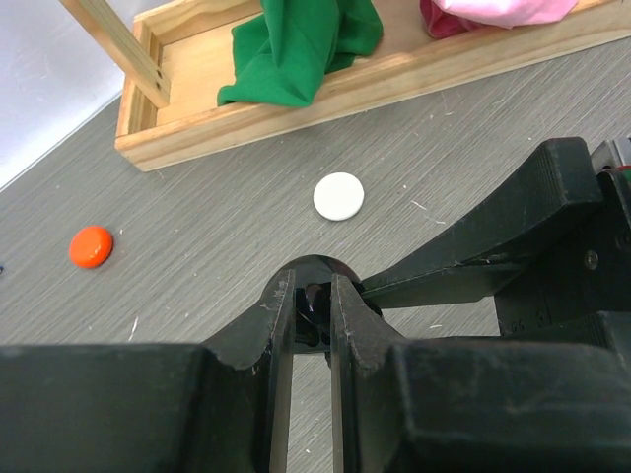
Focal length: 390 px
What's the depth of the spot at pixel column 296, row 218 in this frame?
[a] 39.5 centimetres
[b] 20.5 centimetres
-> a
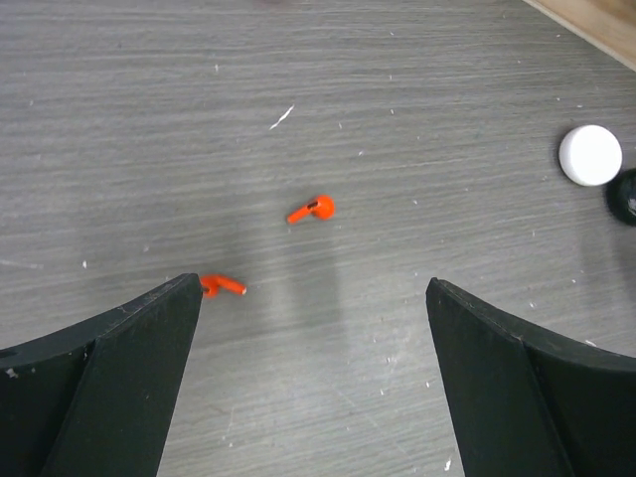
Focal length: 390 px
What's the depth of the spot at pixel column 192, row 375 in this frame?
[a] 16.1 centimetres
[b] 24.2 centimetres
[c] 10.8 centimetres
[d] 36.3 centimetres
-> b
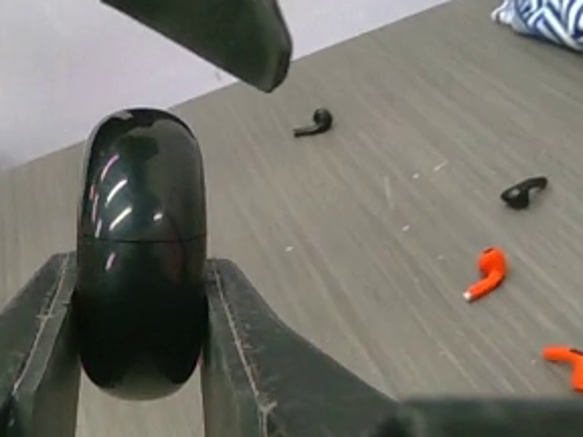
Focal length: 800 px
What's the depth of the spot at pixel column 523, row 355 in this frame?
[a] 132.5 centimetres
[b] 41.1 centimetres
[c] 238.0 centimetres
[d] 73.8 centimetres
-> b
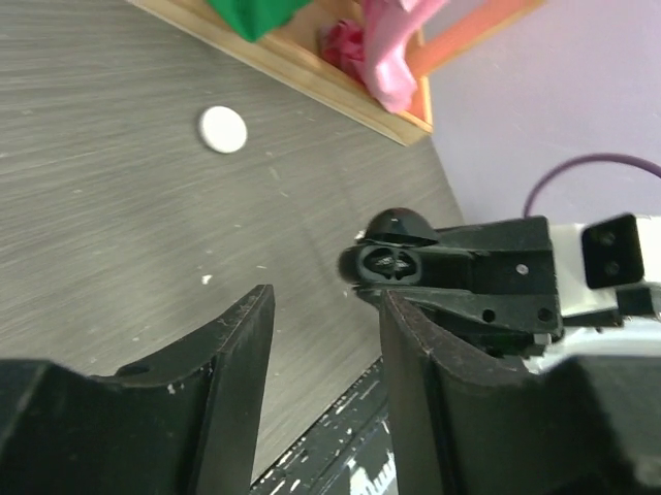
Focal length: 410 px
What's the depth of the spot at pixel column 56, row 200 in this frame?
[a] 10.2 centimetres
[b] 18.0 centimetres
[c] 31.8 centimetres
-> c
